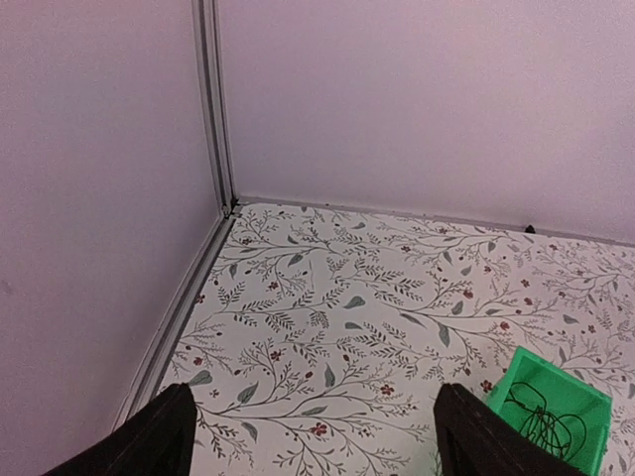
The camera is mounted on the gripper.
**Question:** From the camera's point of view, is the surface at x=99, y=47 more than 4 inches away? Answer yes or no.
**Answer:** yes

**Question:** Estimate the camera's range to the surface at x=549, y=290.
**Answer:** Depth: 46.4 centimetres.

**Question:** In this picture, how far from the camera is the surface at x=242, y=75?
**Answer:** 51.1 centimetres or so.

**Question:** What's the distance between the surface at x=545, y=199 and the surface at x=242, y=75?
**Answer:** 61.1 centimetres or so.

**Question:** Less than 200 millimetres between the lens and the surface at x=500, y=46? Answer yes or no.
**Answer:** no

